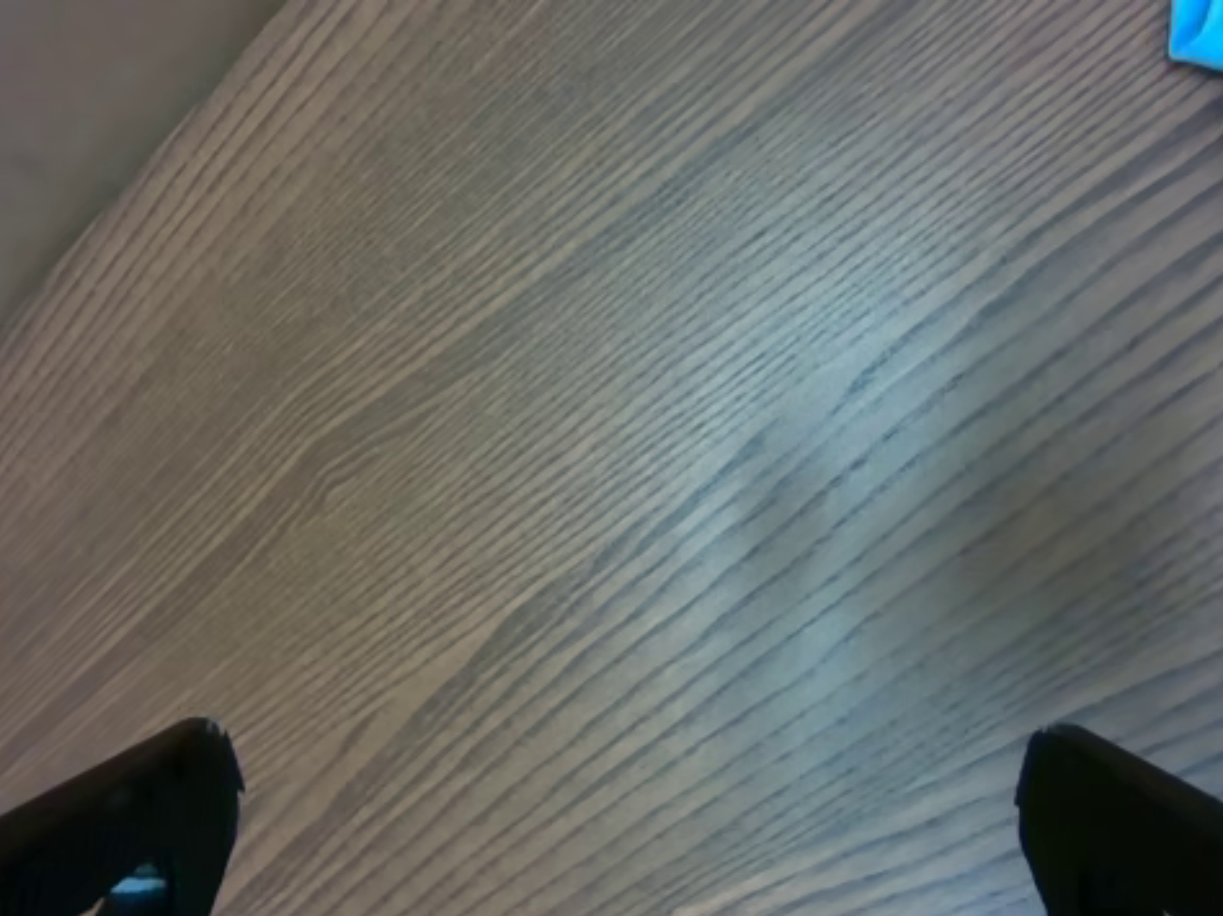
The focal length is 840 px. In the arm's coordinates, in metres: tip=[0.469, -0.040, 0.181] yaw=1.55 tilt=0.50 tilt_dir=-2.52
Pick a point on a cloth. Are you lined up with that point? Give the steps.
Cloth: at (1216, 37)
Going straight down, the gripper lands at: (809, 552)
Offset right in the image: about 0.109 m
Offset up in the image: about 0.147 m
Image right, in the arm's axes = (cos(yaw), sin(yaw)) = (cos(1.55), sin(1.55)) = (0.021, 1.000)
Image up, in the arm's axes = (-sin(yaw), cos(yaw)) = (-1.000, 0.021)
Move = offset right * image right + offset up * image up = 0.109 * (0.021, 1.000) + 0.147 * (-1.000, 0.021) = (-0.145, 0.112) m
New position = tip + move = (0.469, -0.040) + (-0.145, 0.112) = (0.324, 0.072) m
Length of the move = sqrt((-0.145)^2 + 0.112^2) = 0.183 m
Lined up (within 0.02 m)? 0.183 >= 0.02, so no
